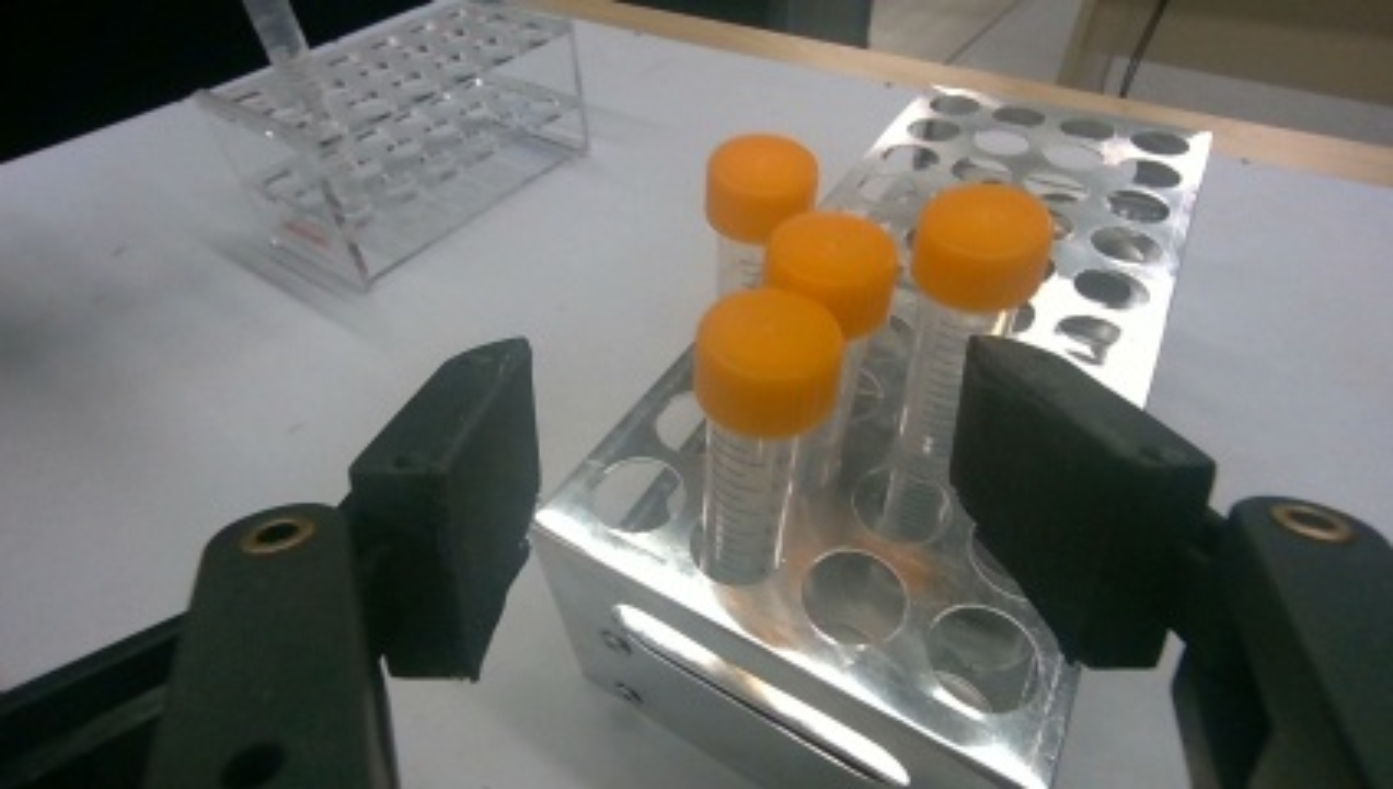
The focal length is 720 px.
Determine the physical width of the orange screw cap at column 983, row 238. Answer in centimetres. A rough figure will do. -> My estimate is 2 centimetres.
